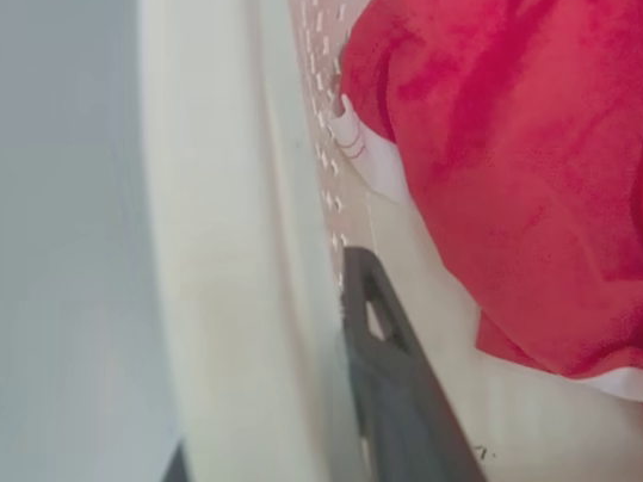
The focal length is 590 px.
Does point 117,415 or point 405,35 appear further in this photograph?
point 117,415

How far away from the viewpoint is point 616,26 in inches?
6.70

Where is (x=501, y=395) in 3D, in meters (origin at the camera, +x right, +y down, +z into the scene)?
(0.059, 0.051, 0.198)

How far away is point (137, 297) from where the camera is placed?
20.4 centimetres

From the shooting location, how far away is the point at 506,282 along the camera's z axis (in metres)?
0.179

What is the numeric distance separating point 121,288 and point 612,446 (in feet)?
0.560

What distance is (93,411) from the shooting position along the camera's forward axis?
20.6cm

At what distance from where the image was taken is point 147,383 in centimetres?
20.6

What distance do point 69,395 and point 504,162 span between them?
0.535 feet

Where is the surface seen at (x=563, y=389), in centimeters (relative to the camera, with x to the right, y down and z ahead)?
(8.0, 4.9, 19.6)

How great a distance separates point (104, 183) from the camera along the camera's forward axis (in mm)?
201

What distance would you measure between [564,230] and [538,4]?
0.070 meters

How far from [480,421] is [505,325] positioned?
36 mm

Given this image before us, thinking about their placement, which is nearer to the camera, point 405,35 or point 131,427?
point 405,35

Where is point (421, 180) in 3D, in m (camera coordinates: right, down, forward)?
(0.032, -0.020, 0.188)

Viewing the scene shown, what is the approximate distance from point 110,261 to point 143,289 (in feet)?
0.049

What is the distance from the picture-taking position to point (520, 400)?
0.198 m

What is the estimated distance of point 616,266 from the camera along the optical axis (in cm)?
17.1

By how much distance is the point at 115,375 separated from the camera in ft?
0.674
